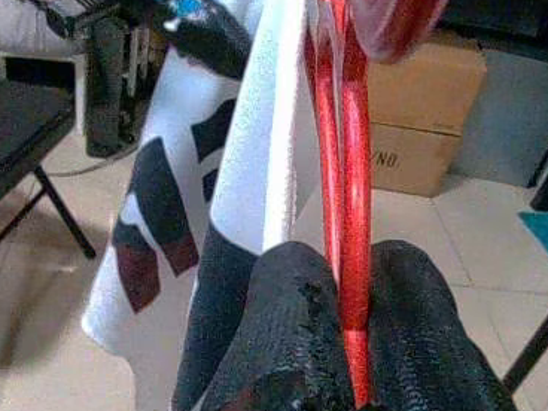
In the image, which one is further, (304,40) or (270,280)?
(304,40)

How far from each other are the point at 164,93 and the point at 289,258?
21.3 centimetres

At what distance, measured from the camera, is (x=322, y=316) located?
72 millimetres

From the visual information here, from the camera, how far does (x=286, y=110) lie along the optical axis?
128 mm

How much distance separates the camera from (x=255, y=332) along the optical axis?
2.77 inches

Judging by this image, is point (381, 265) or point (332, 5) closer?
point (381, 265)

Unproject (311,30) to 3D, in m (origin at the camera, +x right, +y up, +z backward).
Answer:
(0.008, 0.038, -0.130)

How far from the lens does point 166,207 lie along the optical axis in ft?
1.041

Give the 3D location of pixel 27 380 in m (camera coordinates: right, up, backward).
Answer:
(-0.429, -0.305, -1.045)

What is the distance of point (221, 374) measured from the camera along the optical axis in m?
0.069

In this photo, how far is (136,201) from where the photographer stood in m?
0.323

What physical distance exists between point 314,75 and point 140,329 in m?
0.279

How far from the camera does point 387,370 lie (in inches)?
2.65

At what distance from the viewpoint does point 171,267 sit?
0.341 m

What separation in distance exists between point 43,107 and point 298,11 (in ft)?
3.390

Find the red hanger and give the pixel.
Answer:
(346, 246)

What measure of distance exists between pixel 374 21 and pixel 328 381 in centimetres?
4.0

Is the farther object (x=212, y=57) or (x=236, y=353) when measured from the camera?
(x=212, y=57)
